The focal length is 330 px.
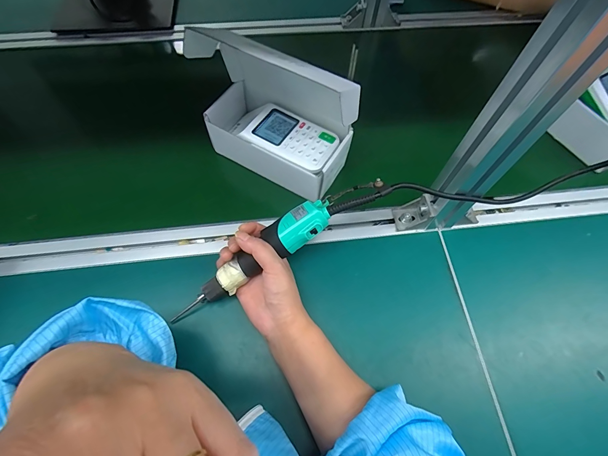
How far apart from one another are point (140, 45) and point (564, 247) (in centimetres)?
81.6

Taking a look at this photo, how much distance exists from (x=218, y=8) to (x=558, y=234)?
82.3cm

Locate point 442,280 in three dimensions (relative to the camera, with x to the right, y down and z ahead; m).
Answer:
(0.182, 0.070, 0.433)

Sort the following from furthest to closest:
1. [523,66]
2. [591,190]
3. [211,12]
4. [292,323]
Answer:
[211,12] > [591,190] > [292,323] > [523,66]

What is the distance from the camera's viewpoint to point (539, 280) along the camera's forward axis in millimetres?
433

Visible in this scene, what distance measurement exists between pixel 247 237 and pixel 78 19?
0.662 meters

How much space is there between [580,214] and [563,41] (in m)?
0.347

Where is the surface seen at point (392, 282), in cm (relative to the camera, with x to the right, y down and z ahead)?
(11.4, 7.1, 42.7)

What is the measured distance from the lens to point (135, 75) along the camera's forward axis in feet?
2.258

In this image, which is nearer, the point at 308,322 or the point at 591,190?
the point at 308,322

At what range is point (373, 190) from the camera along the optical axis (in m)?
0.365

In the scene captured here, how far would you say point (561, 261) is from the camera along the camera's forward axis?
44.0cm

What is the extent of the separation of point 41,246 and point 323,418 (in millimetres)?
426

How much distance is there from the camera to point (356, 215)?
464mm

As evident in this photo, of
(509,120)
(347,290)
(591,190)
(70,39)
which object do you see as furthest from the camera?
(70,39)

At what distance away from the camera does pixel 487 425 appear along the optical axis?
0.357 m

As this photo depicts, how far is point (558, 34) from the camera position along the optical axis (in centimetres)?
22.1

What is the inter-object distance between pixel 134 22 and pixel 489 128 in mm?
677

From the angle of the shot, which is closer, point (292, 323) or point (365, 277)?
point (292, 323)

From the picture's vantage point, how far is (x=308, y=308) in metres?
0.419

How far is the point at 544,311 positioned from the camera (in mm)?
418

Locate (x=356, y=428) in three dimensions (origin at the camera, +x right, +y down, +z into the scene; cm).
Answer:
(4.4, 16.9, 27.8)

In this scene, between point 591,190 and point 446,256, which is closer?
point 446,256
